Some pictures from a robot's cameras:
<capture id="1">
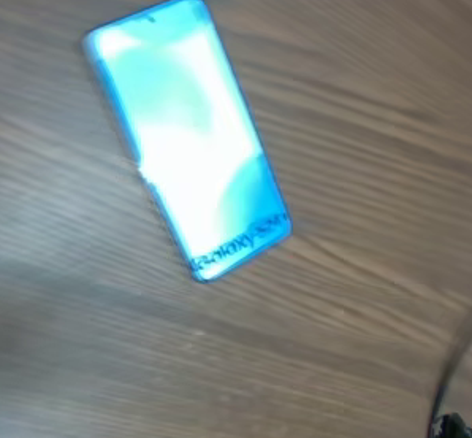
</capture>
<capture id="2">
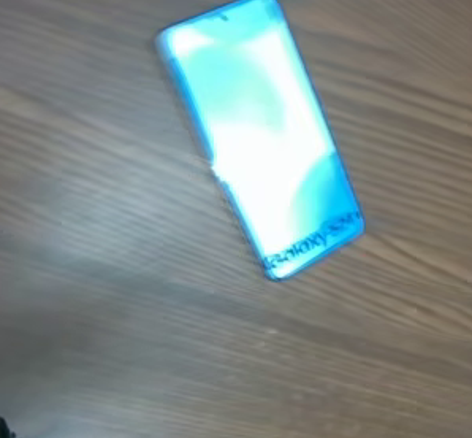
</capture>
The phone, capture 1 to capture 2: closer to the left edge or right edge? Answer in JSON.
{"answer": "right edge"}
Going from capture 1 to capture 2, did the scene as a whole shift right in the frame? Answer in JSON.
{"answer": "yes"}
